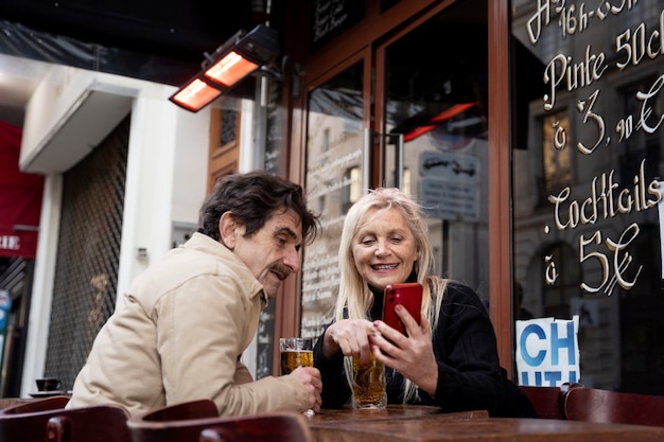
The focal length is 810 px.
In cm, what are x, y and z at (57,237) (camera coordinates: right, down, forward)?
(-292, 18, 863)

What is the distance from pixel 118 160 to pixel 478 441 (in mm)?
6622

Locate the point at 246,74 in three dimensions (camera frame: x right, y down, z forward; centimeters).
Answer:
(-48, -83, 457)

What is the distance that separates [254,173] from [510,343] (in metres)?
1.51

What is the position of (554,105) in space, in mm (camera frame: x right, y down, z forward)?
(930, -484, 3395)

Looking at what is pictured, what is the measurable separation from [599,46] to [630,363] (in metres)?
1.22

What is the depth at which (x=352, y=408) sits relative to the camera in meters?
2.25

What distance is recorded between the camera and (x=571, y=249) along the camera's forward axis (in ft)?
10.5

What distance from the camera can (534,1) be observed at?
3525mm

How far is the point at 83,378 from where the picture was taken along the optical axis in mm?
1888

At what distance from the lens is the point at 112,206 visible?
7266 millimetres

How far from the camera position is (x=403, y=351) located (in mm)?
1935

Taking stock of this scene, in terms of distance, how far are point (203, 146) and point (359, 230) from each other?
3.92 metres

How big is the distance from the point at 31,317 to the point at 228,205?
277 inches

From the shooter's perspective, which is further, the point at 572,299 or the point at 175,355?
the point at 572,299

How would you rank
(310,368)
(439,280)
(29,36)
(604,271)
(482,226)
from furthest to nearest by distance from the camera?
(482,226) > (29,36) > (604,271) > (439,280) > (310,368)

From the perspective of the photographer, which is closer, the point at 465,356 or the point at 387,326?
the point at 387,326

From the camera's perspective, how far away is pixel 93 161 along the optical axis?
823 cm

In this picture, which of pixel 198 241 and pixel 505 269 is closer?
pixel 198 241

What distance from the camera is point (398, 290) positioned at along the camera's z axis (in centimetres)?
193

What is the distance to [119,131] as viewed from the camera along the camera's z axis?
293 inches

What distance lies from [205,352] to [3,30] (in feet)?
11.7

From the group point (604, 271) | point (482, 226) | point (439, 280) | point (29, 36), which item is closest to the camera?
point (439, 280)
